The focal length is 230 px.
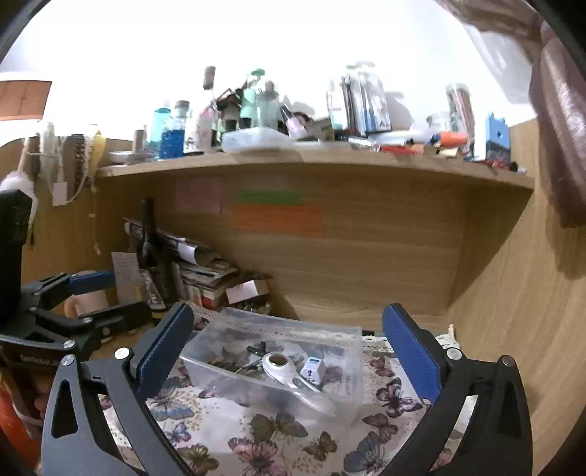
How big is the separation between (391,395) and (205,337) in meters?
0.322

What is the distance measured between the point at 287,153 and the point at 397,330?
0.204 meters

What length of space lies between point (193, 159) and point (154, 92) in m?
0.548

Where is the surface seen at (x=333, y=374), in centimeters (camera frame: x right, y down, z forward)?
(8.0, 22.5, 33.7)

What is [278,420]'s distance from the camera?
0.796 feet

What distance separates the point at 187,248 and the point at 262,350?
0.243 m

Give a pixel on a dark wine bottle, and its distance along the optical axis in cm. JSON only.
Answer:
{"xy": [154, 256], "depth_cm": 37.8}

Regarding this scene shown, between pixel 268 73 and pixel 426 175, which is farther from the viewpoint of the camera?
pixel 268 73

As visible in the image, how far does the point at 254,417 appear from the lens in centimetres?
24.5

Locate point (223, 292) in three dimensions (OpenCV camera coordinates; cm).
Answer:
(-13.8, 10.8, 47.3)

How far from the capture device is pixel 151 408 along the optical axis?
222mm

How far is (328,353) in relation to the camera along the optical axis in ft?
1.283

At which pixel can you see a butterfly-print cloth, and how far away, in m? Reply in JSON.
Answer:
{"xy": [275, 432], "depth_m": 0.222}

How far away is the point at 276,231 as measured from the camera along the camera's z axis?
0.488m

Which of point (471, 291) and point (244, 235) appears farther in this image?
point (244, 235)

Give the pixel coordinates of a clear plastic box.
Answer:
(352, 337)

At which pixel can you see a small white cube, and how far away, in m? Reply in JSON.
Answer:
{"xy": [312, 369], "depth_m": 0.305}

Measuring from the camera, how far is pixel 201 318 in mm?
450

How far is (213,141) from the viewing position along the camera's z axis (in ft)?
1.025

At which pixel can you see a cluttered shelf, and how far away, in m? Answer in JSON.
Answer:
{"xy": [293, 161], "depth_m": 0.234}

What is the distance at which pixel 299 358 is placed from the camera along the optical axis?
378 millimetres

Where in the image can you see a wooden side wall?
(513, 311)

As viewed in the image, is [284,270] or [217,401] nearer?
[217,401]
